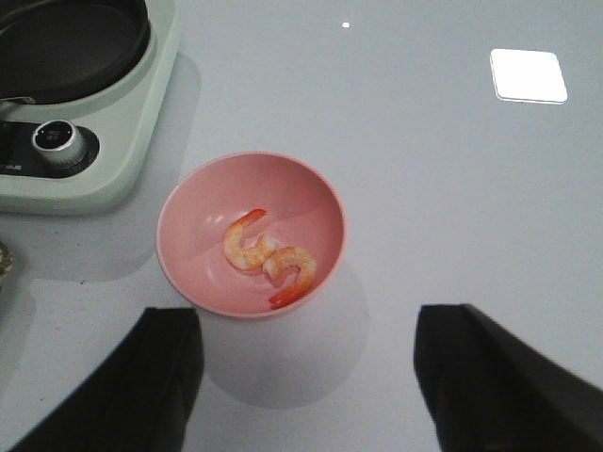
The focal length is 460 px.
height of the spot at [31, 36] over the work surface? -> Its height is 57 millimeters.
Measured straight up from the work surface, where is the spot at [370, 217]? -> Its height is 0 millimeters.
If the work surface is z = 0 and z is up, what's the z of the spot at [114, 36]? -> It's 57 millimeters up.
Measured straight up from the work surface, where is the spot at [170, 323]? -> Its height is 249 millimeters.
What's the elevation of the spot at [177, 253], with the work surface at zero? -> It's 41 millimeters up.
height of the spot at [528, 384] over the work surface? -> It's 269 millimeters up.
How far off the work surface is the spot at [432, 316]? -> It's 248 millimeters up.
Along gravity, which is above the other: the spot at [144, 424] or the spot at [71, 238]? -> The spot at [144, 424] is higher.
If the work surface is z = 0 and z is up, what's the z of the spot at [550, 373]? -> It's 267 millimeters up.
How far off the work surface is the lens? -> It's 351 millimeters up.
